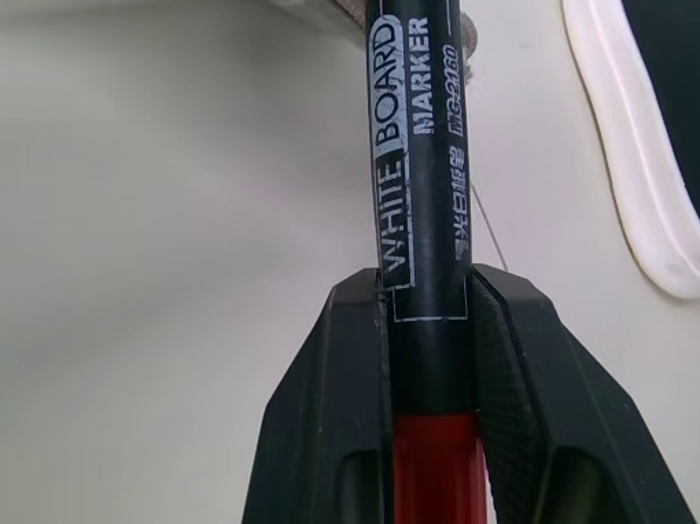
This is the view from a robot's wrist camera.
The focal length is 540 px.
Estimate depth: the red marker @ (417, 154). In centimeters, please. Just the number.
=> 9.1
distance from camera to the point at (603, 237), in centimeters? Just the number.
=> 29.9
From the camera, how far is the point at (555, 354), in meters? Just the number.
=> 0.067
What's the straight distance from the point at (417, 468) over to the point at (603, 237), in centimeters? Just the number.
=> 25.5
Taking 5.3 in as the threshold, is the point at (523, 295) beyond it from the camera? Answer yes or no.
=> No.
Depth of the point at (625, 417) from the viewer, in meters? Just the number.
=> 0.061
